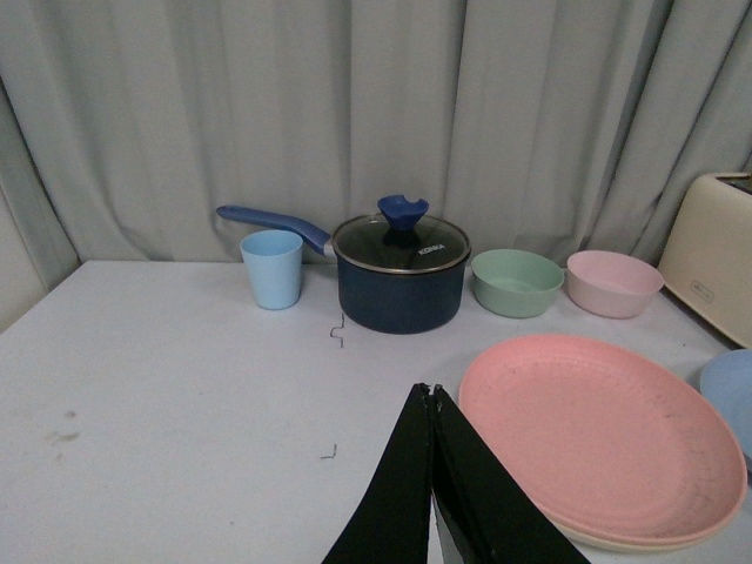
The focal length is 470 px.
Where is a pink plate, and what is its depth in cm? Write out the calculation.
Position in the image: (619, 451)
Edge pixels: (509, 340), (706, 537)
Span in the image = sqrt((706 - 509)^2 + (537 - 340)^2) = 279 px
Real span: about 22.7 cm
Distance = focal length * real span / span in the image = 470 * 22.7 / 279 = 38.2 cm
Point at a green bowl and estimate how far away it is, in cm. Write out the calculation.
Position in the image: (515, 296)
Edge pixels: (474, 283), (562, 283)
Span in the image = 562 - 474 = 88 px
Real span: about 11.2 cm
Distance = focal length * real span / span in the image = 470 * 11.2 / 88 = 59.8 cm
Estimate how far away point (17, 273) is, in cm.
58.3
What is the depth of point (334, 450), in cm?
41.1
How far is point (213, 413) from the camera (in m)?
0.45
